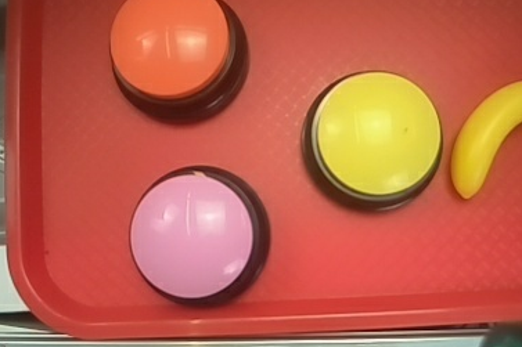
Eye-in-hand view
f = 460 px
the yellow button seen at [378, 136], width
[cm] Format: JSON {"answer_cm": 7}
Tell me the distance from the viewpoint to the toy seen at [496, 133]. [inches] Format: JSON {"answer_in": 11}
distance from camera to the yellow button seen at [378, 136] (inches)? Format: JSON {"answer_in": 10}
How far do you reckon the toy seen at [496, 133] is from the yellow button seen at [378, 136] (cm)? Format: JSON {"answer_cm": 8}
